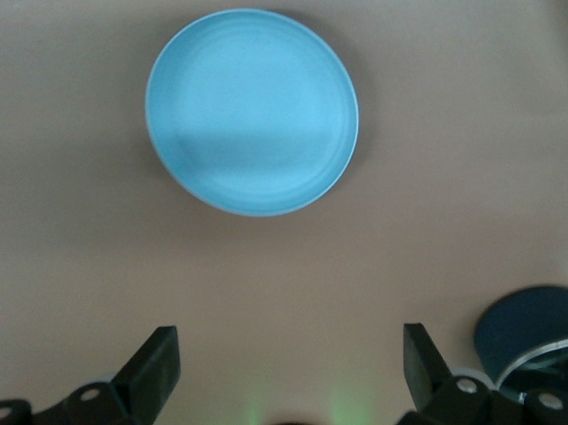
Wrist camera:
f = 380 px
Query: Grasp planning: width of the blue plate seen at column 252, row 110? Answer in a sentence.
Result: Edge to edge, the blue plate seen at column 252, row 110 spans 20.2 centimeters.
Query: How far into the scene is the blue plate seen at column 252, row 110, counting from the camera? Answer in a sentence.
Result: The depth of the blue plate seen at column 252, row 110 is 37.8 centimeters.
